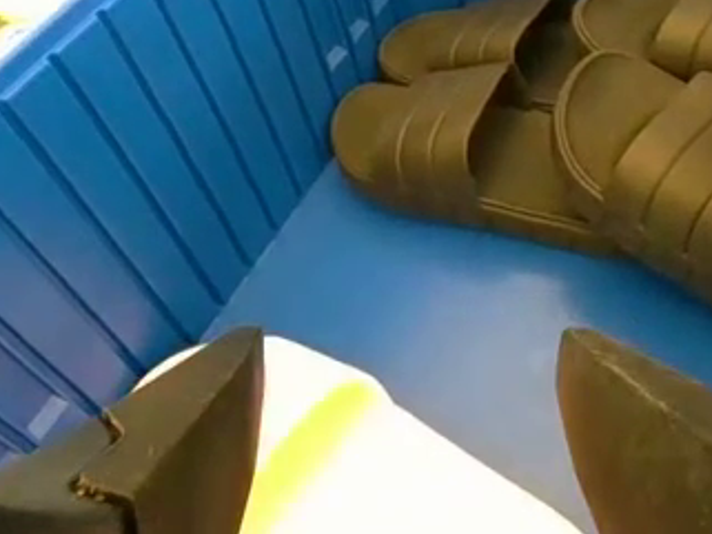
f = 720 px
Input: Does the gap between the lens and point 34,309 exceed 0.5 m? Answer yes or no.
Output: No.
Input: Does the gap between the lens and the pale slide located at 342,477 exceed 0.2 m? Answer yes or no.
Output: Yes.
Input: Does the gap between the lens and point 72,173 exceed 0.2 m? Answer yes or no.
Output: Yes.
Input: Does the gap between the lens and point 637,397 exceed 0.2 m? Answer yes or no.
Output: No.
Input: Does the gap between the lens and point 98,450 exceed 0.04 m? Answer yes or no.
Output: Yes.
